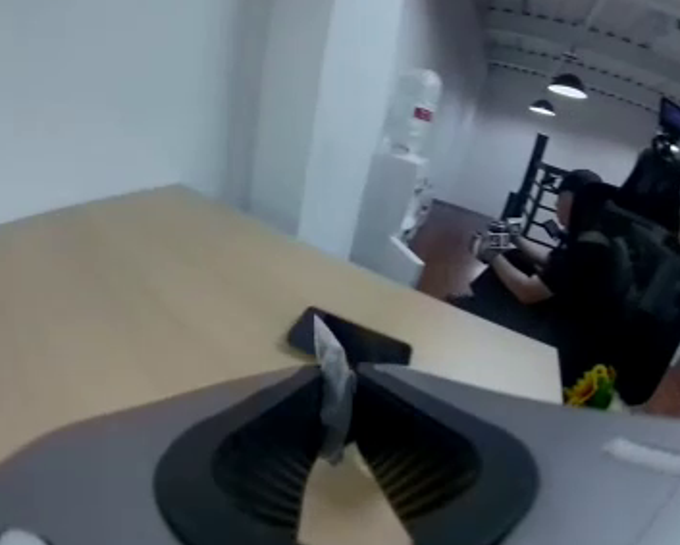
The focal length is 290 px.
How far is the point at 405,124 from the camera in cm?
132.5

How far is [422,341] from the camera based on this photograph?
405 millimetres

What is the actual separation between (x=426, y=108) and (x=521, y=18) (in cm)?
335.0

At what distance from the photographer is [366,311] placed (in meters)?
0.440

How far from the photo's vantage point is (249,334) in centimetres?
35.4

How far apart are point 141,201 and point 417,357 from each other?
66.5 cm

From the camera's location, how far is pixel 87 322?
0.954 ft

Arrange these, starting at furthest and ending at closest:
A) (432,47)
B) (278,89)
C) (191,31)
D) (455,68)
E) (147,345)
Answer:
(455,68) > (432,47) > (278,89) > (191,31) > (147,345)

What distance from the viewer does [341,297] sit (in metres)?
0.456

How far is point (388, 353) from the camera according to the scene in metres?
0.363

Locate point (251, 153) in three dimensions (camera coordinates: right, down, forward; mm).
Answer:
(-314, -419, 939)

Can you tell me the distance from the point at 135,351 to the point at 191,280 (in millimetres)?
147

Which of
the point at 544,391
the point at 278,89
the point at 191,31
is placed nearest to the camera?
the point at 544,391

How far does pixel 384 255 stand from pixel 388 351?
1290 mm

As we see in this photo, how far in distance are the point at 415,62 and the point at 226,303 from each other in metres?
2.208

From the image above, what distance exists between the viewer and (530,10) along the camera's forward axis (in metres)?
2.391

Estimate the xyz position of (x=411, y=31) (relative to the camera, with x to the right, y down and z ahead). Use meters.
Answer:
(0.506, -1.591, 1.524)

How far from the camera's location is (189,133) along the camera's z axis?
2.278 feet

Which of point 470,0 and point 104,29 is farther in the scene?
point 470,0

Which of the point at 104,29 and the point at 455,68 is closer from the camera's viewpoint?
the point at 104,29

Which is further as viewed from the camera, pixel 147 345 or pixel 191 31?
pixel 191 31

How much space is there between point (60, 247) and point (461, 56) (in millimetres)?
3736

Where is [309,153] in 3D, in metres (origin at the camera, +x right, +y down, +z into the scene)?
(-0.096, -0.376, 0.857)
